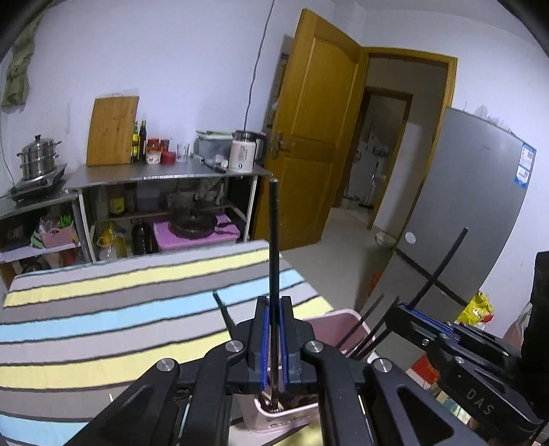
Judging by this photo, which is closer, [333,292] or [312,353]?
[312,353]

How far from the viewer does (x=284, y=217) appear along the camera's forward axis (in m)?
1.754

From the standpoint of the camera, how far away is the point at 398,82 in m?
2.168

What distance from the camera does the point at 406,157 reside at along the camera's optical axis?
2.361 meters

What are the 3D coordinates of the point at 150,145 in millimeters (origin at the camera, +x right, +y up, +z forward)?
(-783, 516, 1195)

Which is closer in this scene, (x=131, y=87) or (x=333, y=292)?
(x=131, y=87)

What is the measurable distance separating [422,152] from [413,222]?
1891 millimetres

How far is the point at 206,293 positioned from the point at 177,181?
120.3 centimetres

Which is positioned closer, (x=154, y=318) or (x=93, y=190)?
(x=154, y=318)

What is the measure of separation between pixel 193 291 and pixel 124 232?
1.233m

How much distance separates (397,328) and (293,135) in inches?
57.71

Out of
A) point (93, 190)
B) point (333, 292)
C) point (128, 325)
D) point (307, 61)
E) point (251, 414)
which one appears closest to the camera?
point (251, 414)

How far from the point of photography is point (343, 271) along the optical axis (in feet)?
6.095

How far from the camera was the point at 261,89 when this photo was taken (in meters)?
1.490

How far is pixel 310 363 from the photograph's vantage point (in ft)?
0.218

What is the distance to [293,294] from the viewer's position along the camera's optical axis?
0.462 meters

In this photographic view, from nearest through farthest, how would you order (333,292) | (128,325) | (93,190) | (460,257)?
(128,325) → (460,257) → (93,190) → (333,292)

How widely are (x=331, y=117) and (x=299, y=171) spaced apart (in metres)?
0.514

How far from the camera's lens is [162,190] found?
1.341 meters

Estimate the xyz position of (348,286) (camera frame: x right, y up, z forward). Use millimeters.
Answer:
(597, -505, 1666)

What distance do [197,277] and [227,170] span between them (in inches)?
34.26

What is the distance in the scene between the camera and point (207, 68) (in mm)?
1191

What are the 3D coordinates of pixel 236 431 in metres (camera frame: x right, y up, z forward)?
(-0.050, -0.266, 0.187)
